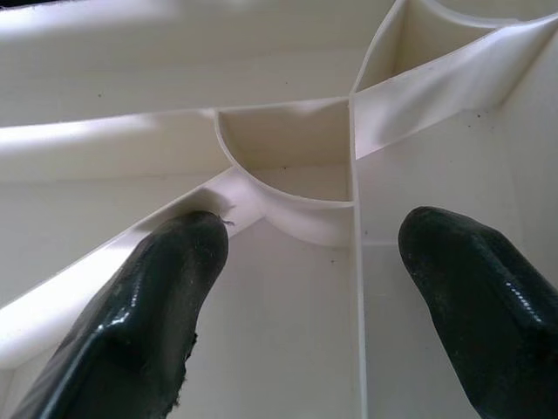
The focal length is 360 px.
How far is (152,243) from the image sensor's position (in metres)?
0.074

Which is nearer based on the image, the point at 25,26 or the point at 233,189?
the point at 233,189

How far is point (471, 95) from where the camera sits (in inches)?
4.58

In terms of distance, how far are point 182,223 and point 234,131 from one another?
0.033 m

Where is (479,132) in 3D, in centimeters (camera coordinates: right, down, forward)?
(6.8, -2.6, 12.1)

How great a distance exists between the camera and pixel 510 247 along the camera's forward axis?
2.74 inches

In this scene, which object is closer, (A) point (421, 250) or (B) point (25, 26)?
(A) point (421, 250)

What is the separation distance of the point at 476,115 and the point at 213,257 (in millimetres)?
103

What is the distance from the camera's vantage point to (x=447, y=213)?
0.088 metres

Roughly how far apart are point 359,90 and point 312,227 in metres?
0.041

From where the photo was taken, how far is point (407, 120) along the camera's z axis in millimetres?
116

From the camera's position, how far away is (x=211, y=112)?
100mm

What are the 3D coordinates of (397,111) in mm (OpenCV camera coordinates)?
(35, -30, 108)

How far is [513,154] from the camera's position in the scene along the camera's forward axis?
4.45 inches

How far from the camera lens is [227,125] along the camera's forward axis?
0.331ft

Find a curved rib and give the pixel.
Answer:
[296,205]

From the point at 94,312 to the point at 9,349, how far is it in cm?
8.4
